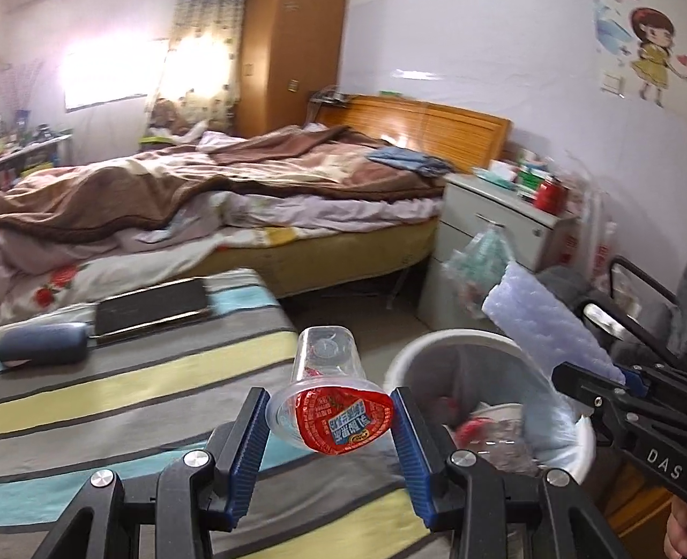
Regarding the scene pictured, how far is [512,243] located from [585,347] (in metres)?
0.811

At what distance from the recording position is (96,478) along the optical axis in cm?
5.2

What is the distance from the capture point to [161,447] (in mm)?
209

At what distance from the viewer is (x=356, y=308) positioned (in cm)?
125.6

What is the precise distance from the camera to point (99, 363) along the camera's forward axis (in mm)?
268

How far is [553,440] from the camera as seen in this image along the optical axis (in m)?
0.290

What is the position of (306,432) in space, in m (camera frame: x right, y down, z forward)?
(-0.012, 0.050, 0.101)

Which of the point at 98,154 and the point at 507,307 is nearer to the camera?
the point at 507,307

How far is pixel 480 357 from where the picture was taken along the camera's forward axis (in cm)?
38.6

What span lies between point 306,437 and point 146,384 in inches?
9.44

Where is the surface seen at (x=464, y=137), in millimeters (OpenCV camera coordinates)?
(534, -638, 1298)

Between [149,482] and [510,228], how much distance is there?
975 mm

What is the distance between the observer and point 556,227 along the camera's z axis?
2.541 ft

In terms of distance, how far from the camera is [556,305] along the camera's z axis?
15.9cm

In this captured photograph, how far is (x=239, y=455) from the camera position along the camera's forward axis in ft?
0.244

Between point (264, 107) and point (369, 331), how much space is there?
1691 millimetres

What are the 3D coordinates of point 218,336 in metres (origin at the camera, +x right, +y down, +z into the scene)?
(-0.134, 0.059, 0.332)

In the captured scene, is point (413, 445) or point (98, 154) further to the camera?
point (98, 154)

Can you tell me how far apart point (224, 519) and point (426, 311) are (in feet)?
3.961

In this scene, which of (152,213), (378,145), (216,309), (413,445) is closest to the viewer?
(413,445)

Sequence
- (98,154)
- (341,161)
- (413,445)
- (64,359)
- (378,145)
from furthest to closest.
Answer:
(98,154)
(378,145)
(341,161)
(64,359)
(413,445)

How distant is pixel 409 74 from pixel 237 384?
188.8cm

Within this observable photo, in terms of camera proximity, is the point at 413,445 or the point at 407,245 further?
the point at 407,245
